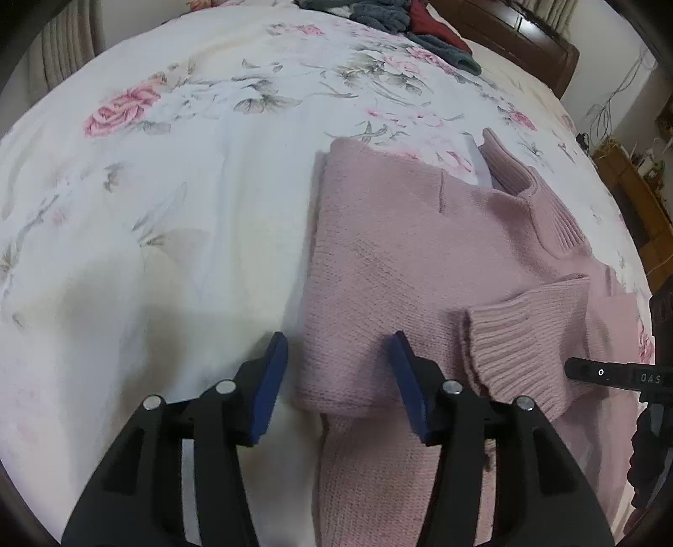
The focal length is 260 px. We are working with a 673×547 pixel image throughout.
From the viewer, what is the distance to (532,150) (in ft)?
1.104

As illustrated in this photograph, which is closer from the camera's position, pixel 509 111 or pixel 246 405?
pixel 246 405

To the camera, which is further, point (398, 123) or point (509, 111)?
point (509, 111)

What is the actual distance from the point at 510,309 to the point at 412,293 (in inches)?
3.01

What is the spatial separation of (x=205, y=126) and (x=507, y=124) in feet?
1.649

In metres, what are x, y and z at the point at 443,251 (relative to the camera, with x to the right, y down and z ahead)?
(0.069, -0.016, 0.159)

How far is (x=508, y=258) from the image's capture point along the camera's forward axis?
183 millimetres

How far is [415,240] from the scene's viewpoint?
0.500 feet

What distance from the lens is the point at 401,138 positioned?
215 millimetres

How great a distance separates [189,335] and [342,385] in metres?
0.069

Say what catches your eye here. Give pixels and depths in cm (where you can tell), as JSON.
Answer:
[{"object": "wooden headboard", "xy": [512, 38]}, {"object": "flowered bedspread", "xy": [189, 176], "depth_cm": 13.0}, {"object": "wooden cabinet", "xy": [639, 193]}, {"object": "pink knitted sweater", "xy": [404, 248], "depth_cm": 14.5}]

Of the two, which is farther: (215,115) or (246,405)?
(215,115)

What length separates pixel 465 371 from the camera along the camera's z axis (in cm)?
12.1

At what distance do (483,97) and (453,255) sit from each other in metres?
0.497

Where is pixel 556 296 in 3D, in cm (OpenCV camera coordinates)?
(19.5, 1.8, 16.9)

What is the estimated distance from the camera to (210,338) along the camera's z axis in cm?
9.8

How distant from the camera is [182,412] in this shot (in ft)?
0.215

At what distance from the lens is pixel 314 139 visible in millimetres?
178
